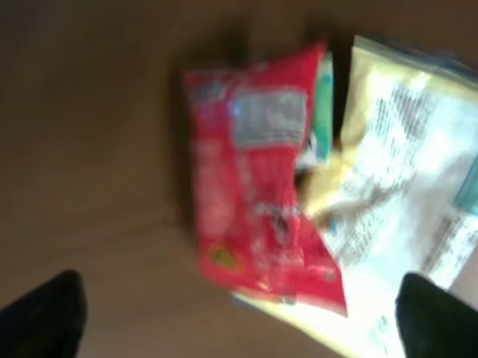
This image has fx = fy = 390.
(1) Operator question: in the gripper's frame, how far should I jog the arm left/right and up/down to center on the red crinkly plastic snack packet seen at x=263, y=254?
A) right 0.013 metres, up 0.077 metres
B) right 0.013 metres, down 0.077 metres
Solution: B
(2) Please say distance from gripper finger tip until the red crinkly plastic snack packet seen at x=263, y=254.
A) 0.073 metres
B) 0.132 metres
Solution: B
